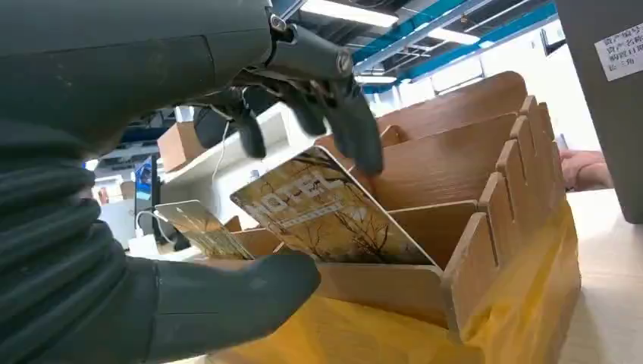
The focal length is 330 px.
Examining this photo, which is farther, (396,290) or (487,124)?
(487,124)

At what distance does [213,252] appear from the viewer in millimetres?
208

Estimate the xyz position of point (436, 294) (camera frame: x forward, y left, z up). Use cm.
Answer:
(10.1, -3.6, -3.4)

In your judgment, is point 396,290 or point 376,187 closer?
point 396,290

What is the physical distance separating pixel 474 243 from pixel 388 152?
124 mm

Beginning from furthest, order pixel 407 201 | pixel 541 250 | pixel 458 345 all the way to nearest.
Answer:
pixel 407 201, pixel 541 250, pixel 458 345

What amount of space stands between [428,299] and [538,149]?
0.115 metres

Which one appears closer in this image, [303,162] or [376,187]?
[303,162]

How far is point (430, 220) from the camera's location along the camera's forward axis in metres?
0.132

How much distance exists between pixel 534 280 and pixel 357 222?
8.9 centimetres

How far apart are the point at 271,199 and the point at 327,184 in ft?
0.087

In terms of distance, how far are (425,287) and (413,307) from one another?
0.012 meters

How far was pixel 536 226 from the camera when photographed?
154 mm

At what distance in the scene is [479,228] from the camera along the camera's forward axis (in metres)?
0.108

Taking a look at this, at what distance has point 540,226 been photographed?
6.21 inches

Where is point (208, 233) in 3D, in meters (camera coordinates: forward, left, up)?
(0.188, 0.064, -0.029)

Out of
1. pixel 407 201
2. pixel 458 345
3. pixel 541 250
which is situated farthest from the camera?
pixel 407 201

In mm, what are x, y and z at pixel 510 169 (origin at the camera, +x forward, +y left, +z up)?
(134, -78, 6)

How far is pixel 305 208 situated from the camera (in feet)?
0.389

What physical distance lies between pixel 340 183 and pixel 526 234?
95 millimetres

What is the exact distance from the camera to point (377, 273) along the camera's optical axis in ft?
0.380

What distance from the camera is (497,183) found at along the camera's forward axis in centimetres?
12.2

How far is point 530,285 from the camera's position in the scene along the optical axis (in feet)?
0.447
